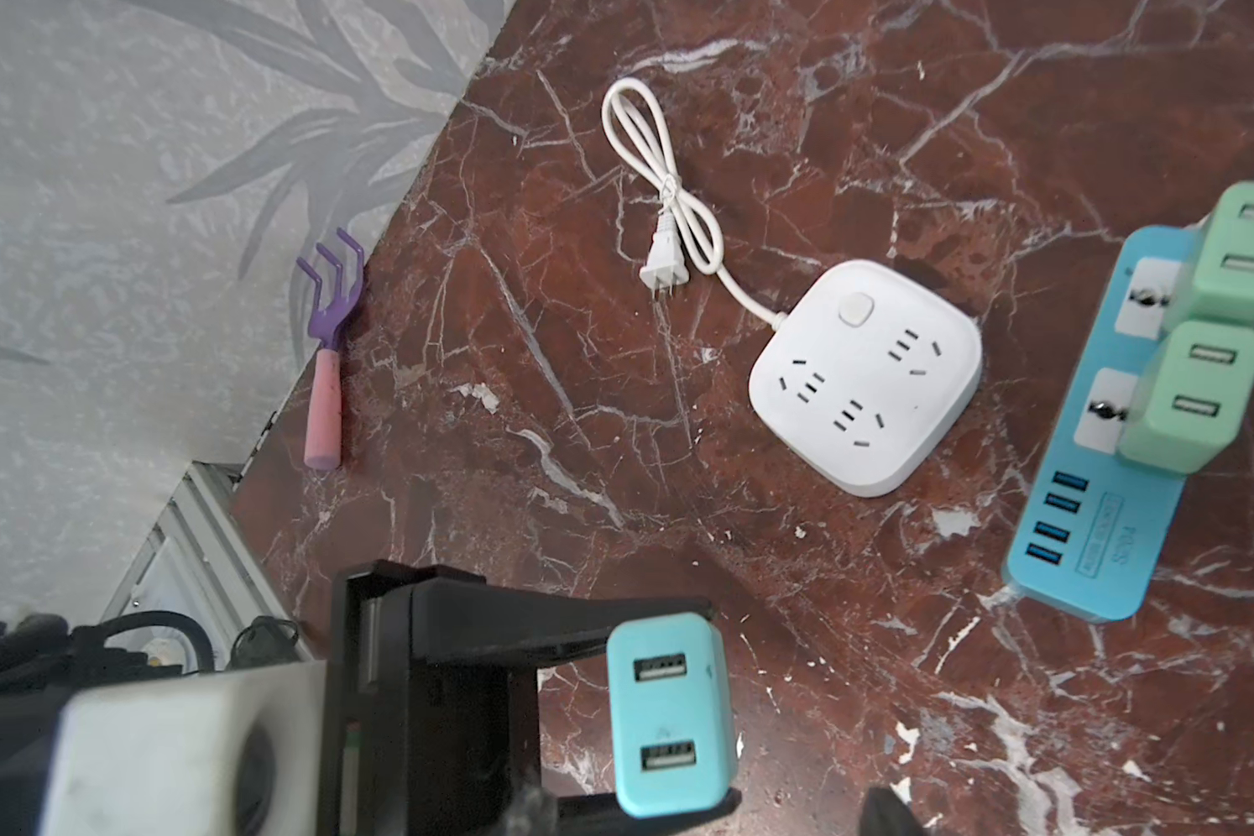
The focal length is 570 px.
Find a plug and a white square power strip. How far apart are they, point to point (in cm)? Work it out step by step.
Plug: at (671, 713), depth ≈ 13.1 cm
White square power strip: at (867, 373), depth ≈ 28.9 cm
Offset across the image ≈ 13.8 cm
Depth offset = 28.9 − 13.1 = 15.8 cm
Distance = √(offset across the image² + depth offset²) = √(13.8² + 15.8²) = 21.0 cm
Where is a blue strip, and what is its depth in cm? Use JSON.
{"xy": [1084, 540], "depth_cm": 23.7}
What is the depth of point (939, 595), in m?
0.282
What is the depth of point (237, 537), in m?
0.531
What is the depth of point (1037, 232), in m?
0.298
